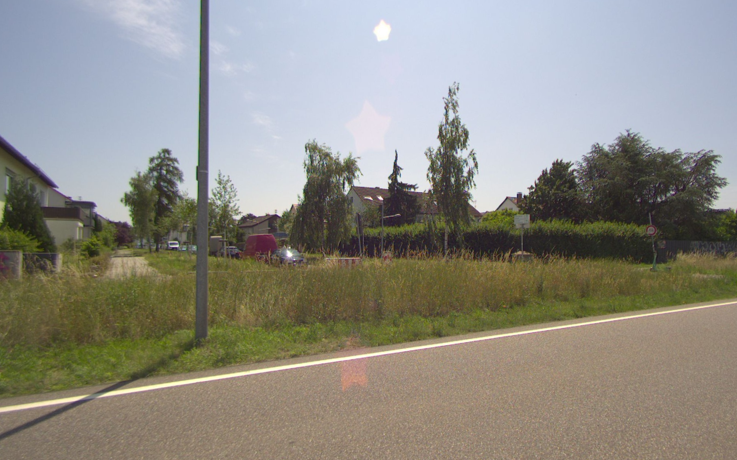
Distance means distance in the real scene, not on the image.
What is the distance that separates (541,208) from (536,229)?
51.6 ft

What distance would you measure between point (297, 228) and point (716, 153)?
1563 inches

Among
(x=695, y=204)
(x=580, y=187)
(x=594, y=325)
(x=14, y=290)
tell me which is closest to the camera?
(x=14, y=290)

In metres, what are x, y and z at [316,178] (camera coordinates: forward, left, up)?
(38.92, 4.99, 4.77)

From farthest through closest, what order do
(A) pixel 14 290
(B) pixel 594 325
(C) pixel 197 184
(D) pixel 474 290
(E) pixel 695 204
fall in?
(E) pixel 695 204 > (D) pixel 474 290 > (B) pixel 594 325 > (A) pixel 14 290 > (C) pixel 197 184

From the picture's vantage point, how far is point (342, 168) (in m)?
41.2

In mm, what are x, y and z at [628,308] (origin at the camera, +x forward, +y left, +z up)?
(8717, -5749, -1668)

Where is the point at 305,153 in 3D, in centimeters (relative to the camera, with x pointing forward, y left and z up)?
(4240, 661, 773)

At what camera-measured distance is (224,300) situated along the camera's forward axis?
669 cm

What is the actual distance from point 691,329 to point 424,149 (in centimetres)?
2079

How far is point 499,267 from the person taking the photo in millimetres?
9359

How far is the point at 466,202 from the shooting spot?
1004 inches

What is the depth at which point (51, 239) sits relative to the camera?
20323 millimetres

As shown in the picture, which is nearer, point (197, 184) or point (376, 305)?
point (197, 184)

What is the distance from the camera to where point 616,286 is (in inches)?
440

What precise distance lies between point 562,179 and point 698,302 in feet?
118

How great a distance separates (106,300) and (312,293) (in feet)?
10.2

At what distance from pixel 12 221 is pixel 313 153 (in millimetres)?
26589

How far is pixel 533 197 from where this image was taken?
44.3 m

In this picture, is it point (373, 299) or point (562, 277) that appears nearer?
point (373, 299)

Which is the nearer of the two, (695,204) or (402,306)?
(402,306)

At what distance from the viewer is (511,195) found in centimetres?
7277

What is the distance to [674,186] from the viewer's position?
37179 mm
